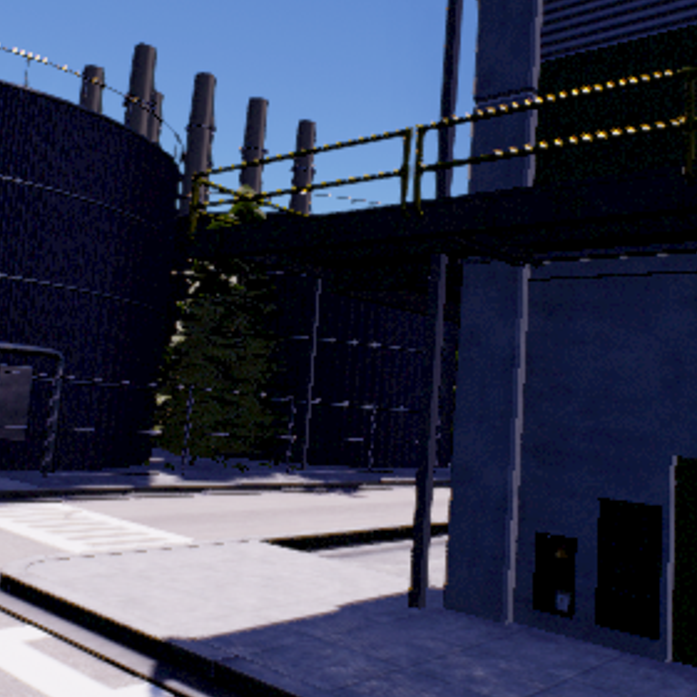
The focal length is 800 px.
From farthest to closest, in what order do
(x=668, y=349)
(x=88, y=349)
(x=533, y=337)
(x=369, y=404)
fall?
1. (x=369, y=404)
2. (x=88, y=349)
3. (x=533, y=337)
4. (x=668, y=349)

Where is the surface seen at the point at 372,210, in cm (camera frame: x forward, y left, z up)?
(938, -26, 167)

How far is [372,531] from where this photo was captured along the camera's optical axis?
18.3 metres

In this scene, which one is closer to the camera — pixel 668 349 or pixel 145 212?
pixel 668 349

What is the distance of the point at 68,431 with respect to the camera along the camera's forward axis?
86.8 ft

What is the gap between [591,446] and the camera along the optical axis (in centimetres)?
1057

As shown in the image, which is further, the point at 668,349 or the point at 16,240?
the point at 16,240

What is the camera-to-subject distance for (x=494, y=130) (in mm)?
11730

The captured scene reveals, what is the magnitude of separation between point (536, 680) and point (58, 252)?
71.7 ft

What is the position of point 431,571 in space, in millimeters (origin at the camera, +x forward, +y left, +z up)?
(15262, -1530, -4111)

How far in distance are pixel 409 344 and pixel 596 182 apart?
33.8 metres

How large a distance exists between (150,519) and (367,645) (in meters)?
10.6

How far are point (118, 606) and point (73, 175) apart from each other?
64.6ft

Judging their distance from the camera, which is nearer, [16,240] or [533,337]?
[533,337]

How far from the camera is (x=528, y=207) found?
8.12 metres

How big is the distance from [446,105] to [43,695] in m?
9.21

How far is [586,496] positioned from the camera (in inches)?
415

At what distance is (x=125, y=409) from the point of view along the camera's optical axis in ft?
95.6

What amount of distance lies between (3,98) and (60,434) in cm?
1102

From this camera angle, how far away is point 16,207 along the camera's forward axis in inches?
978

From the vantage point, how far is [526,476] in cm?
1111

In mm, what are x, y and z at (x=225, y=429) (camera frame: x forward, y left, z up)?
(32978, 5154, -3214)

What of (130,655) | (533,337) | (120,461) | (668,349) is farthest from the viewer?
(120,461)
